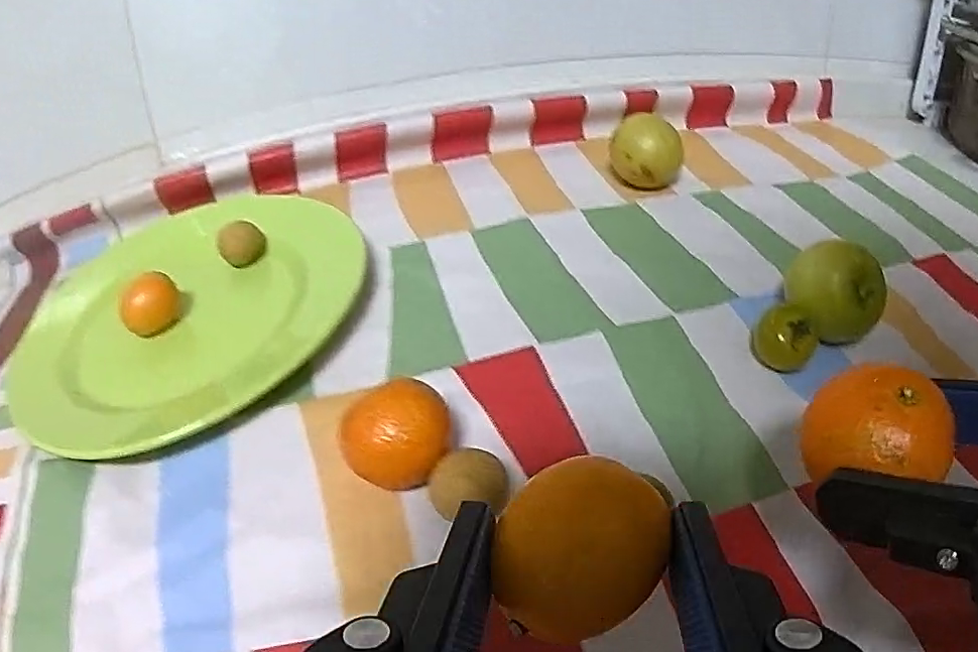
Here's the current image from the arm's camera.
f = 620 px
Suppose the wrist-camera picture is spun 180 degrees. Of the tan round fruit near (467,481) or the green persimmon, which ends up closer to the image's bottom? The green persimmon.
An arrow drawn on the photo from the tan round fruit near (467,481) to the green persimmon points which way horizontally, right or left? Right.
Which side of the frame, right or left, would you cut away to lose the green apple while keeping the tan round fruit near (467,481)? Right.
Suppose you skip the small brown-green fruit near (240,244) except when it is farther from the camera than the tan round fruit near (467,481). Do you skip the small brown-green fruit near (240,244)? No.
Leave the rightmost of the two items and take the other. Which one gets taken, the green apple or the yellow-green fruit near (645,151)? The yellow-green fruit.
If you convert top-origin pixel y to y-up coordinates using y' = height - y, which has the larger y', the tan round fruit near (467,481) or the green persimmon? The green persimmon.
